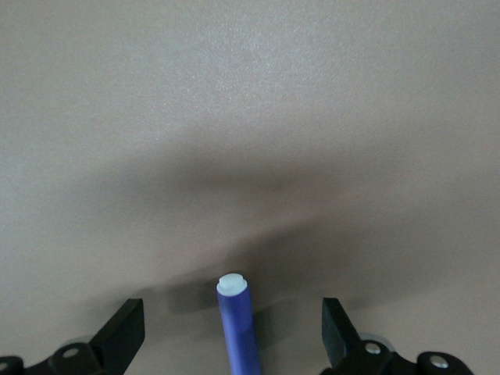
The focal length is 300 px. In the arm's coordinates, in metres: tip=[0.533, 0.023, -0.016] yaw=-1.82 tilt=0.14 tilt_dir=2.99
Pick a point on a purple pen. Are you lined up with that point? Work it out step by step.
Purple pen: pixel (233, 294)
Spot straight below the gripper: (233, 305)
Gap right in the picture ~ 0.002 m
Gap up in the picture ~ 0.018 m
Picture right, in the arm's axes = (cos(yaw), sin(yaw)) = (cos(-1.82), sin(-1.82)) = (-0.247, -0.969)
Picture up, in the arm's axes = (-sin(yaw), cos(yaw)) = (0.969, -0.247)
Move = gap right * picture right + gap up * picture up = 0.002 * (-0.247, -0.969) + 0.018 * (0.969, -0.247) = (0.017, -0.006) m
Goal = tip + move = (0.533, 0.023) + (0.017, -0.006) = (0.550, 0.017) m
Distance to move = sqrt(0.017**2 + (-0.006)**2) = 0.018 m
Lined up (within 0.02 m)? 0.018 < 0.02, so yes
